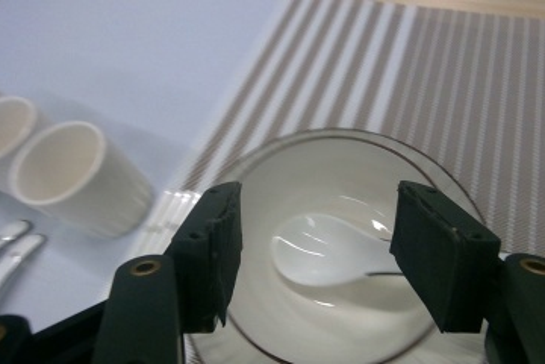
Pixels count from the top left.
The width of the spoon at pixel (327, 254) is 0.040 m.
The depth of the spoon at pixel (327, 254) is 0.188 m.
